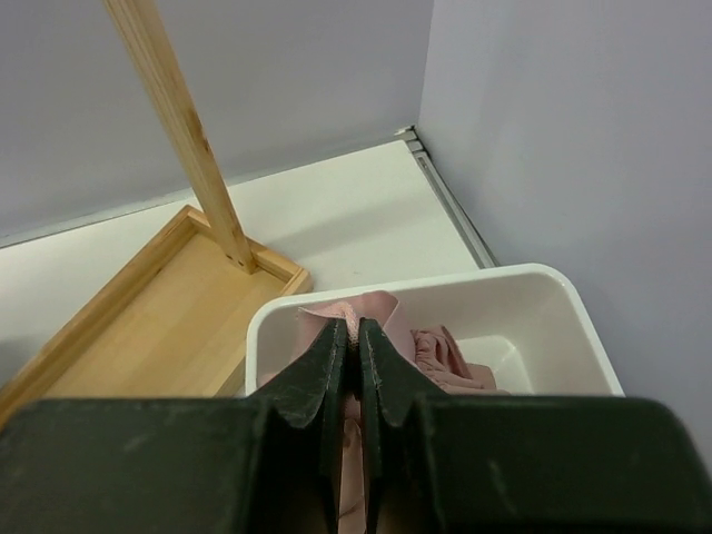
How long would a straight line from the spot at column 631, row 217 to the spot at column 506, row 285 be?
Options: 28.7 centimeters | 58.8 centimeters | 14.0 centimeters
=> 14.0 centimeters
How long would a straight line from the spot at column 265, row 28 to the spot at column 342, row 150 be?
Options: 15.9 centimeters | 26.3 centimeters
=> 26.3 centimeters
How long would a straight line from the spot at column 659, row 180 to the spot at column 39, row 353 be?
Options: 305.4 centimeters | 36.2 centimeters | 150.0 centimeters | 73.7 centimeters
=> 73.7 centimeters
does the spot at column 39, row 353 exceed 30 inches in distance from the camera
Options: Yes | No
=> No
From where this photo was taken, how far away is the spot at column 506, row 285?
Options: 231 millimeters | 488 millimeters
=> 488 millimeters
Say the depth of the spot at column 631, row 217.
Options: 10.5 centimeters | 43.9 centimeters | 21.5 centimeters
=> 43.9 centimeters
